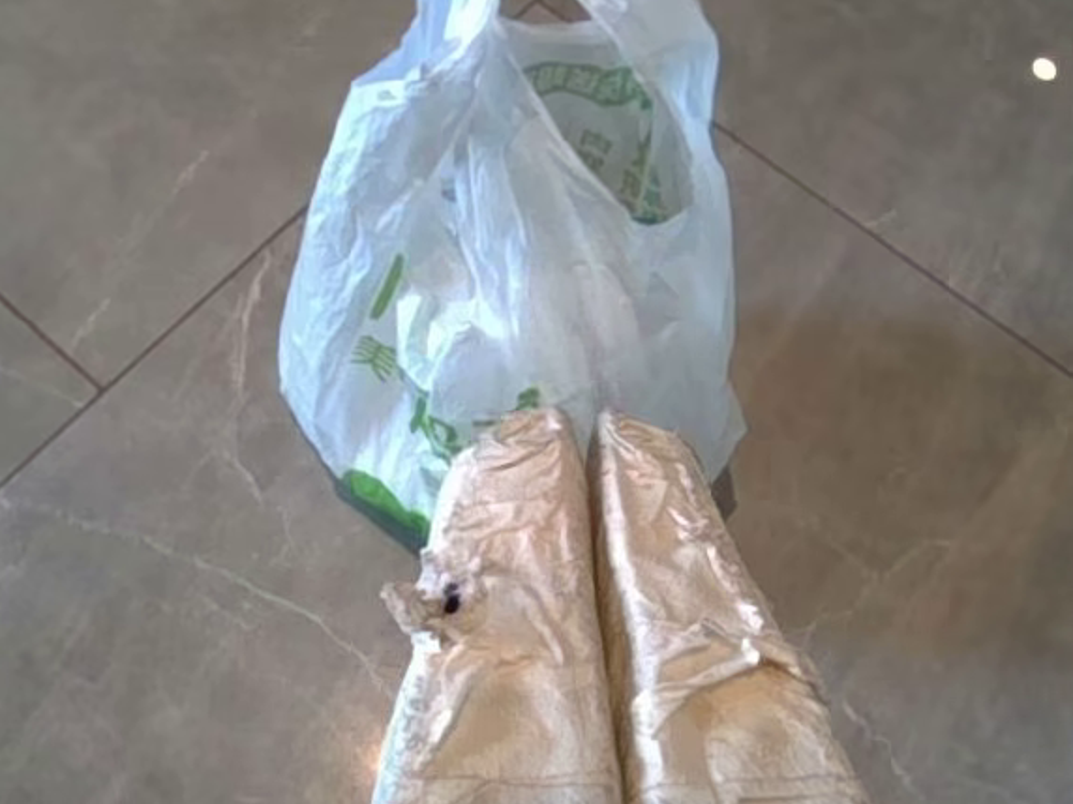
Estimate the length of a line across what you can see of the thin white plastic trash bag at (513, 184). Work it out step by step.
Actual span ≈ 17.5 cm
Edge pixels: (314, 197), (720, 172)
Span in pixels = sqrt((720 - 314)^2 + (197 - 172)^2) = 407 px
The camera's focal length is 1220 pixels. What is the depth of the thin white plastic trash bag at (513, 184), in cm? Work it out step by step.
Distance = focal length * actual span / span in pixels = 1220 * 17.5 / 407 = 52.5 cm
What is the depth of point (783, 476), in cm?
74.6
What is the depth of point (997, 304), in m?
0.787
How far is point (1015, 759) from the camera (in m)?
0.686
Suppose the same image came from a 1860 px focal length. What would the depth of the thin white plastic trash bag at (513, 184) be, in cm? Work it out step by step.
Distance = focal length * actual span / span in pixels = 1860 * 17.5 / 407 = 80.0 cm
